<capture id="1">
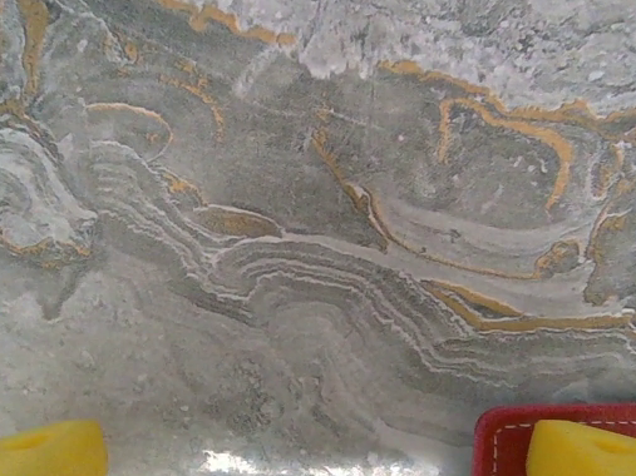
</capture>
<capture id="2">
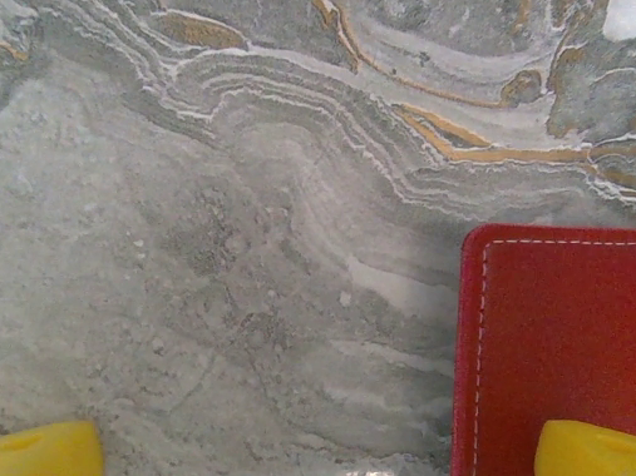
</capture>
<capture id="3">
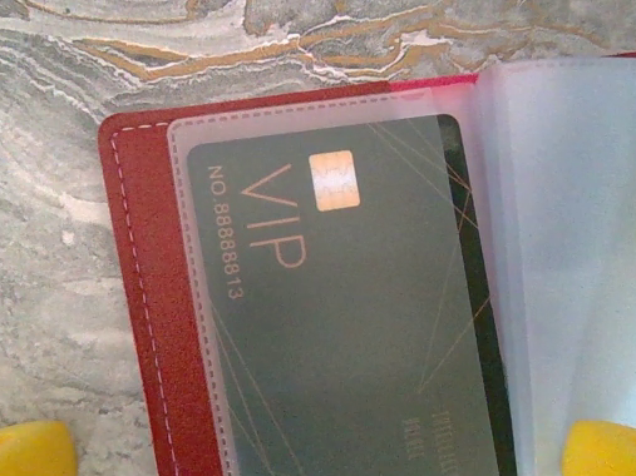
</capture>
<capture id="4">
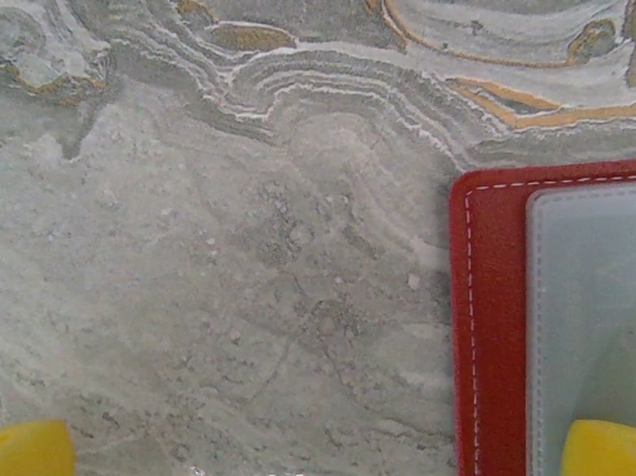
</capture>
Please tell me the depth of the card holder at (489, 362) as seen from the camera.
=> 3.8 in.
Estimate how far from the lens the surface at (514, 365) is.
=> 3.8 in.
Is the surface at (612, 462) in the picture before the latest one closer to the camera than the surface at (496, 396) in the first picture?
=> Yep.
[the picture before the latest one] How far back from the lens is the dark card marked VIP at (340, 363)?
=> 3.6 in.
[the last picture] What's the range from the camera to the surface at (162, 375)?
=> 3.9 in.
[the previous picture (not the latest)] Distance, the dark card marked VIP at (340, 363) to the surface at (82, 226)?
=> 2.3 in.
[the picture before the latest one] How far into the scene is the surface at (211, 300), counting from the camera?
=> 3.5 in.
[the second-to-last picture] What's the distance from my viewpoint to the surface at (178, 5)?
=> 4.0 in.
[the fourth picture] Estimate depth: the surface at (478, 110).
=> 3.8 in.
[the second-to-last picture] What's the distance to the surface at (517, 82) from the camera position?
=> 3.9 in.
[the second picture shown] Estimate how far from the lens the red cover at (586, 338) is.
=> 3.8 in.
